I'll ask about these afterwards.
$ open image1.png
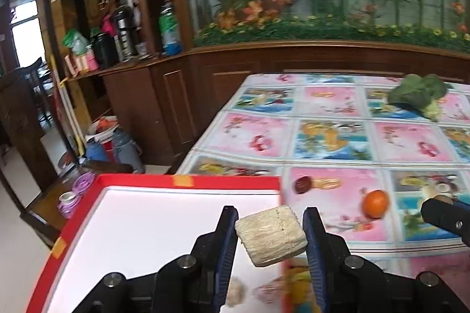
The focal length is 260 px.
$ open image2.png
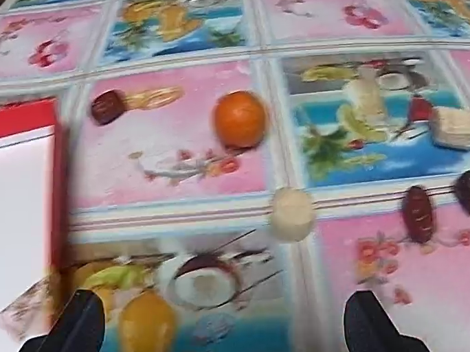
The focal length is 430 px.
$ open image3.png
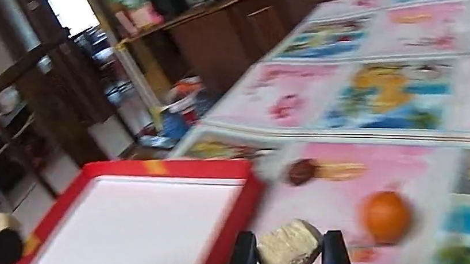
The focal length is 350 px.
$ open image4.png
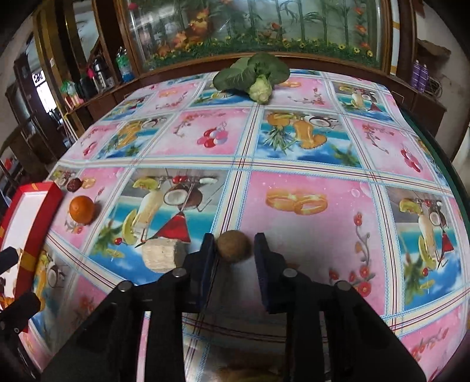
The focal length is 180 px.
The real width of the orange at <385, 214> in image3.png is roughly 34 mm.
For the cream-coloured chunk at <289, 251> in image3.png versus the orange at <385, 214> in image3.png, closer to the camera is the cream-coloured chunk.
